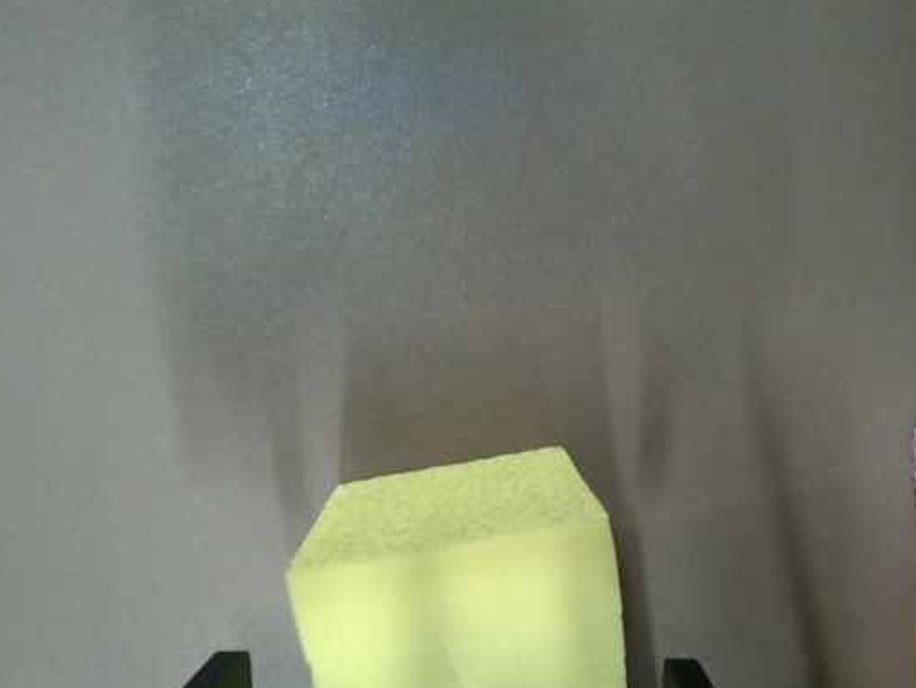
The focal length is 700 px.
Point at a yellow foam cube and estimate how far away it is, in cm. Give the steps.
Location: (454, 589)
Opposite edges: (313, 681), (622, 627)
Size in the image = sqrt((622 - 313)**2 + (681 - 627)**2) = 314 px
Physical size ~ 5.6 cm
Distance = focal length * physical size / size in the image = 700 * 5.6 / 314 = 12.5 cm
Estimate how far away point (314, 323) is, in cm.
17.1
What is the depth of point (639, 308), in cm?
17.5
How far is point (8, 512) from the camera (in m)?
0.176
